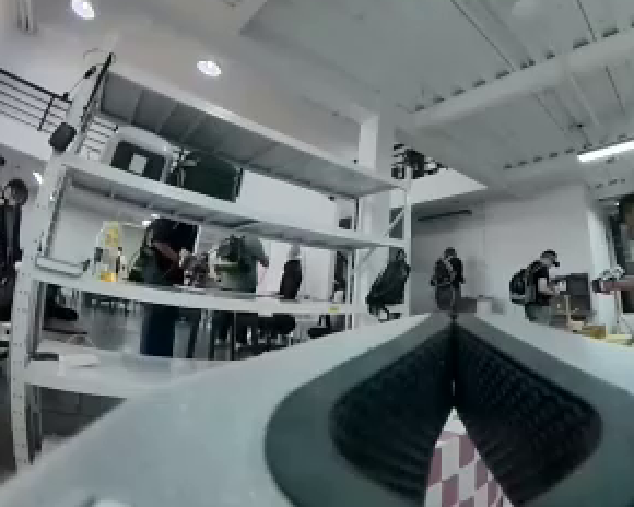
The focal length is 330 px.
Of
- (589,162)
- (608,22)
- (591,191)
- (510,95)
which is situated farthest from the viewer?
(591,191)

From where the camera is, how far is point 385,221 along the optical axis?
8.911 feet

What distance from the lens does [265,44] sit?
87.43 inches

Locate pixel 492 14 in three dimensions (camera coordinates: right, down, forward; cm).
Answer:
(103.1, -151.5, 151.0)

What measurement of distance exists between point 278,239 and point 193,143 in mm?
837

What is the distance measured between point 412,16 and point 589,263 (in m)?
3.68

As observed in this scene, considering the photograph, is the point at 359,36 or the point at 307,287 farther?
the point at 307,287

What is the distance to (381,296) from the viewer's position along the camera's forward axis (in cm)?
208.1

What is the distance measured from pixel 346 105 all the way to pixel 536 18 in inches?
67.08

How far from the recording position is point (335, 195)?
274.4 cm

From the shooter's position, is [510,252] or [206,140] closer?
[206,140]

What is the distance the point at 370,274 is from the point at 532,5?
2.17 m

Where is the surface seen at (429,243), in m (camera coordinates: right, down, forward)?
(1.755, -0.110, 5.135)

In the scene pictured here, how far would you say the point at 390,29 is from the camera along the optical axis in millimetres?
1933

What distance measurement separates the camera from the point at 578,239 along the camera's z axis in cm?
336.9

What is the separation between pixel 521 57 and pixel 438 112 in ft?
3.12

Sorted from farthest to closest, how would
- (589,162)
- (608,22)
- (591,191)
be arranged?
(591,191), (589,162), (608,22)

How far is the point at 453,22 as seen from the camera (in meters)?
1.70

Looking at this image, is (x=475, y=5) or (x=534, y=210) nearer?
(x=475, y=5)

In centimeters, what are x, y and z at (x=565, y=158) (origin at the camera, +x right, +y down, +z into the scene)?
(284.6, -100.4, 298.9)

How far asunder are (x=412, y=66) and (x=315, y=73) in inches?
31.07

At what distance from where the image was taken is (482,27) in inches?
65.08

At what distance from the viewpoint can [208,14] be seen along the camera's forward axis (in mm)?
2008
